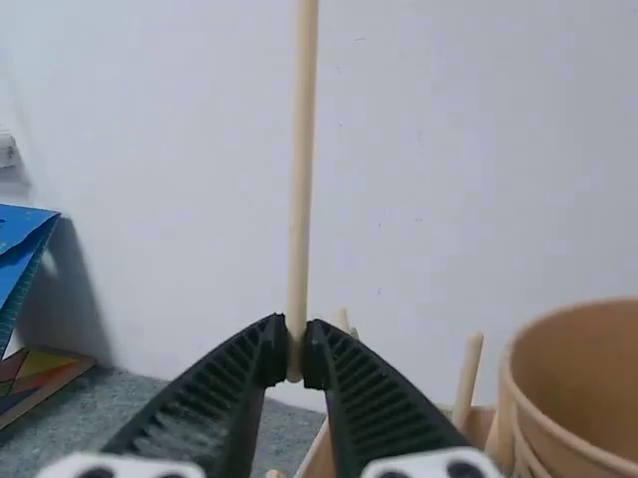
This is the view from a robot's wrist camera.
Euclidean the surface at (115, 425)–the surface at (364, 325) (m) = 0.26
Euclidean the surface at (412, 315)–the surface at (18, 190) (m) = 0.41
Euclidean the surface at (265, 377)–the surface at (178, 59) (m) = 0.30
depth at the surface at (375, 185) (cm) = 32
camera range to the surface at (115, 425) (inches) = 17
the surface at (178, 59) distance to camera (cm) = 34
